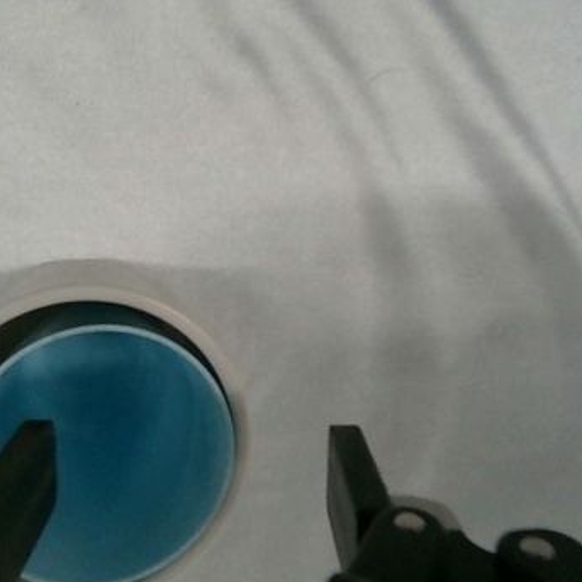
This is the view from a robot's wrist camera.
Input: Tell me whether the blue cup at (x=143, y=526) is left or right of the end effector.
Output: Left, no doubt.
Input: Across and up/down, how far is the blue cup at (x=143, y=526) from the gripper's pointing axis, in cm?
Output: Go 1.7cm left and 3.4cm down.
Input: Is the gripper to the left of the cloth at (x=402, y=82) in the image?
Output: Yes.
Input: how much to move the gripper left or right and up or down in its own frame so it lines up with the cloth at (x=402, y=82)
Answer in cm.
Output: It's 8.4cm right and 11.1cm up in the gripper's frame.
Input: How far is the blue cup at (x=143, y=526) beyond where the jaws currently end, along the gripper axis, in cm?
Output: 3.3cm along the approach axis.
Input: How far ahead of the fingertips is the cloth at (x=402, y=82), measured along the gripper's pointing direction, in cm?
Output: Around 13.0cm to go.
